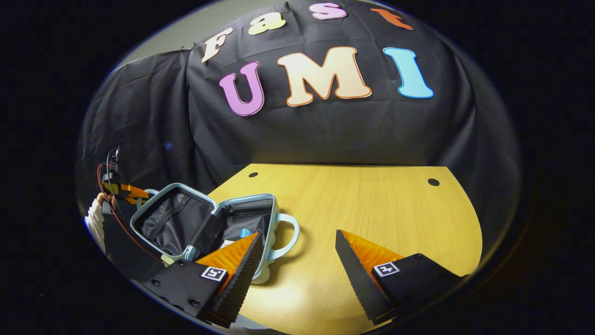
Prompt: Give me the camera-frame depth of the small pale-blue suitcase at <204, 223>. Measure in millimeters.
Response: Roughly 365 mm from the viewpoint.

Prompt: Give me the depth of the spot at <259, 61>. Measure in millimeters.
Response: Roughly 584 mm from the viewpoint.

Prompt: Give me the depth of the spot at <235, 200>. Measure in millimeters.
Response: Roughly 474 mm from the viewpoint.

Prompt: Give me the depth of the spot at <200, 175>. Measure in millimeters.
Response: Roughly 1084 mm from the viewpoint.

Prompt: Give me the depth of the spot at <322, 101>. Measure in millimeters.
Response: Roughly 603 mm from the viewpoint.

